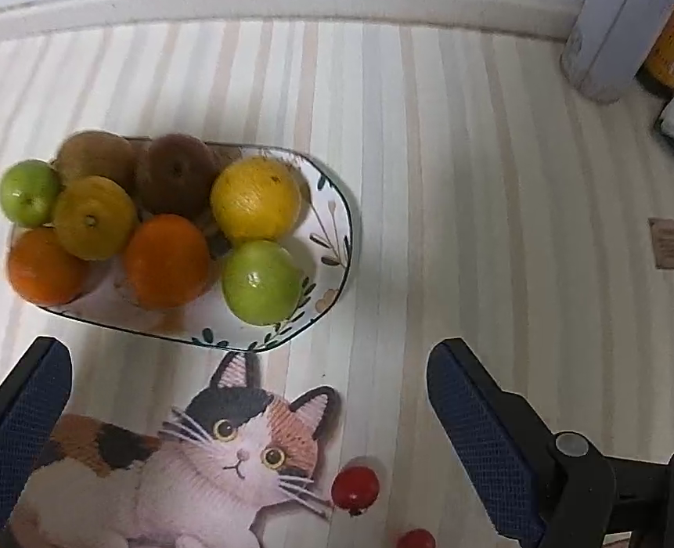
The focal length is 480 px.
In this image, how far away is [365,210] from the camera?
379 millimetres

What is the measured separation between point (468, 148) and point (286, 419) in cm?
26.4

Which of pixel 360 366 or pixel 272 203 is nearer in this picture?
pixel 272 203

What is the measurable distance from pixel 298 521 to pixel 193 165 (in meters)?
0.261

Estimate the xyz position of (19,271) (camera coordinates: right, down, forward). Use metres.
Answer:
(-0.222, 0.004, 0.290)

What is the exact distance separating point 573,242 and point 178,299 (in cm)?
31.5

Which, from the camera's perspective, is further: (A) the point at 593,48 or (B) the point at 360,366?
(A) the point at 593,48

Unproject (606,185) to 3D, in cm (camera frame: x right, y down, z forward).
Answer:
(25.2, -7.1, 39.3)

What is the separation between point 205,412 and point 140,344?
72 millimetres

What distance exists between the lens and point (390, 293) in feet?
1.177

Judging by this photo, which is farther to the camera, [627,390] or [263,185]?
[627,390]

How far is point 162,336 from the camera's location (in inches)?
12.38

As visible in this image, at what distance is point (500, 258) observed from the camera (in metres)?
0.369

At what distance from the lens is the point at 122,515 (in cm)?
30.0

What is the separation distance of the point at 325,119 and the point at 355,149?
1.57 inches

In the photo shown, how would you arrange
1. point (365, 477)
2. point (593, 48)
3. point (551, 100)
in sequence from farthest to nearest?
1. point (551, 100)
2. point (593, 48)
3. point (365, 477)

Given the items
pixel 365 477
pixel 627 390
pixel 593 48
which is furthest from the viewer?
pixel 593 48

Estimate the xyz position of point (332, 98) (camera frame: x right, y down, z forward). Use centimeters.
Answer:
(-0.1, -15.5, 41.1)

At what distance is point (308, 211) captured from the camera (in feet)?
1.192

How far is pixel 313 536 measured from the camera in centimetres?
30.4

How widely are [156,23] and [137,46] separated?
3.6 centimetres

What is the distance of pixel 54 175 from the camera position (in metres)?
0.313

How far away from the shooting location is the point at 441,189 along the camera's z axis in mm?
386
